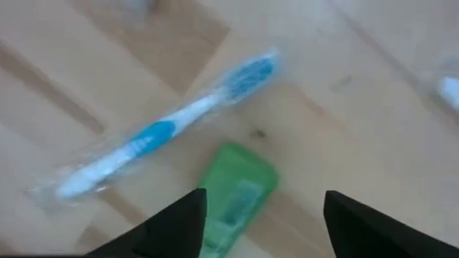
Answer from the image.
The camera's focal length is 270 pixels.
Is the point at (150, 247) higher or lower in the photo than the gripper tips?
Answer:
lower
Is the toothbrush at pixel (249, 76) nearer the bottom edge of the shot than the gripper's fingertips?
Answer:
no
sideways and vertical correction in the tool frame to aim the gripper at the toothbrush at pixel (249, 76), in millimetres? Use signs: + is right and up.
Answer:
[-6, 44]
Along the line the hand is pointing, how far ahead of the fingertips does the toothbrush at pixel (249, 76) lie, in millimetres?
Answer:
50
